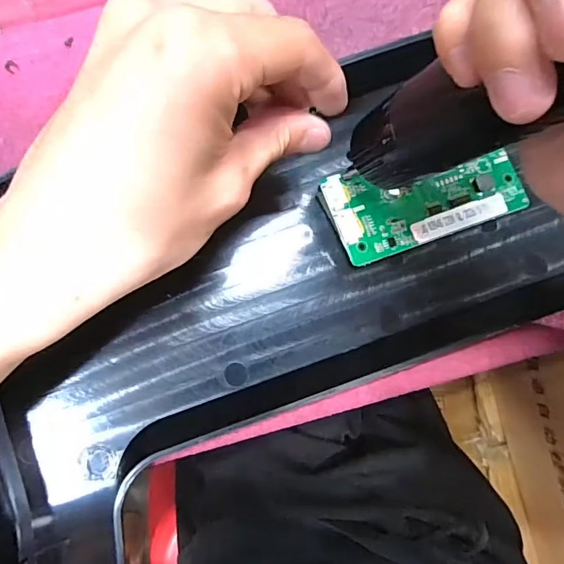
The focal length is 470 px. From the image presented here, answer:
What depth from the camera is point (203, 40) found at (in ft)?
0.378

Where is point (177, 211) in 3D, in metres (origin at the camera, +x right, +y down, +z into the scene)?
(-0.031, -0.021, 0.134)

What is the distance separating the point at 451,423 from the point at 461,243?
0.658 metres

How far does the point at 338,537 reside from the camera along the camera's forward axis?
15.58 inches

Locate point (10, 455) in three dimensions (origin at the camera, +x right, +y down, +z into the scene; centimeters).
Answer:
(-13.1, 8.4, 21.2)

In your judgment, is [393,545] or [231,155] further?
[393,545]

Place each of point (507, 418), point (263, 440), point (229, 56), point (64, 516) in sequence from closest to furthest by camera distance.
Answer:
point (229, 56) < point (64, 516) < point (263, 440) < point (507, 418)

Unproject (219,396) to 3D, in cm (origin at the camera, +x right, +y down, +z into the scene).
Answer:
(-3.3, 5.7, 23.1)

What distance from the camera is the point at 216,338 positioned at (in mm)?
231

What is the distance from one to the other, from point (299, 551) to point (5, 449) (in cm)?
26.3

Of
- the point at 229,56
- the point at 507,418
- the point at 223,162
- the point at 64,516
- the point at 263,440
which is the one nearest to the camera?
the point at 229,56

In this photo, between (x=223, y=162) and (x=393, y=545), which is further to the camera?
(x=393, y=545)

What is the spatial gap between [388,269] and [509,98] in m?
0.133

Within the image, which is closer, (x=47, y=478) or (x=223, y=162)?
(x=223, y=162)

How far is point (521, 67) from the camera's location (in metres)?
0.114

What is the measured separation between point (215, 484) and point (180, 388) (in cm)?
22.9

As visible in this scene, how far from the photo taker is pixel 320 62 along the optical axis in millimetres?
153

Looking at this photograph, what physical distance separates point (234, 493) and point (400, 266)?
10.46 inches

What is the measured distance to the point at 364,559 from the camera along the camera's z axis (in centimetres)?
38.9

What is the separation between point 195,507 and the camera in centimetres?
44.4

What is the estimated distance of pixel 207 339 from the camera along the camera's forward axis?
0.757ft

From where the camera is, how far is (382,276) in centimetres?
24.6

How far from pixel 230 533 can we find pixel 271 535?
1.76 inches
